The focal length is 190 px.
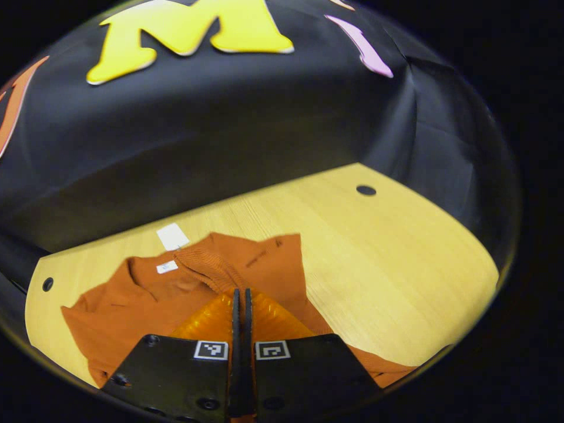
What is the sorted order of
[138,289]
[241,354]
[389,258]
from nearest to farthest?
[241,354]
[138,289]
[389,258]

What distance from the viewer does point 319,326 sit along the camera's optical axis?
0.166 metres

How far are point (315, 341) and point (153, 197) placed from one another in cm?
35.4

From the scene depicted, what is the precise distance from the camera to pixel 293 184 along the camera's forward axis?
1.426ft

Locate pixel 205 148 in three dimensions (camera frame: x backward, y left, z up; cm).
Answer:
(-28.1, 12.4, 12.3)

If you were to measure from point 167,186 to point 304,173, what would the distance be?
30.6 cm

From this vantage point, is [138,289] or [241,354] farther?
[138,289]

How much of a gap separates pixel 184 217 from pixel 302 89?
37.0 centimetres

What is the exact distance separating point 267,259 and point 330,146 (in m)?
0.339

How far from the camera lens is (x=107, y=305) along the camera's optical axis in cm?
14.8

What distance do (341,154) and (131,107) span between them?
0.471 metres

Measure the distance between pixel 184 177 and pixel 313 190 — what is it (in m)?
0.270

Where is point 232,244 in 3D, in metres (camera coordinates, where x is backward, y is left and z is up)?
(-0.259, 0.070, -0.054)

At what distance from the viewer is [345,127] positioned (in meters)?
0.401

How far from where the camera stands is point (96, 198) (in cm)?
21.7

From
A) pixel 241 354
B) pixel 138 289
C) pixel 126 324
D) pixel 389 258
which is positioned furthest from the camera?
pixel 389 258

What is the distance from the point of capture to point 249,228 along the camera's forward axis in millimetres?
314

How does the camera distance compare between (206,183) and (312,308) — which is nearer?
(312,308)

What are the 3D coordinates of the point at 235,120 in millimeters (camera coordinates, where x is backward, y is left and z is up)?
(-273, 69, 174)

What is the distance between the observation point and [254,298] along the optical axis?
4.91 inches

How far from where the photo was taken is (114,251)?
0.801ft

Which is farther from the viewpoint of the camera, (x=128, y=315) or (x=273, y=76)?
(x=273, y=76)

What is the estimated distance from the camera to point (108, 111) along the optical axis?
0.147 metres
